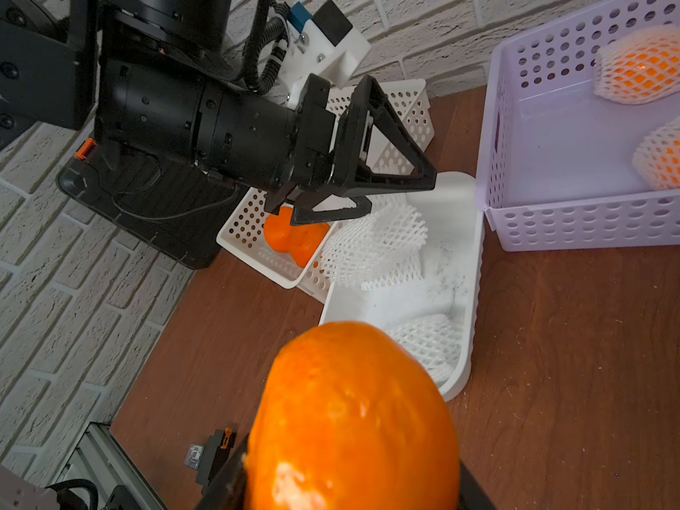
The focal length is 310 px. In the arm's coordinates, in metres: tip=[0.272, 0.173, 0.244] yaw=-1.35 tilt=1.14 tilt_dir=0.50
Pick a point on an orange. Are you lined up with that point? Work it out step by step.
Orange: pixel (347, 432)
Where the gripper would land if lowered vertically: (346, 449)
Error right in the image ≈ 0.020 m
Error up in the image ≈ -0.001 m
Image right, in the arm's axes = (cos(yaw), sin(yaw)) = (cos(-1.35), sin(-1.35)) = (0.219, -0.976)
Image up, in the arm's axes = (-sin(yaw), cos(yaw)) = (0.976, 0.219)
Move = error right × image right + error up × image up = 0.020 × (0.219, -0.976) + (-0.001) × (0.976, 0.219) = (0.003, -0.020) m
New position = tip + move = (0.272, 0.173) + (0.003, -0.020) = (0.275, 0.153) m
Distance to move = √(0.003² + (-0.020)²) = 0.02022 m
Lined up (within 0.02 m)? 0.02022 ≥ 0.02, so no
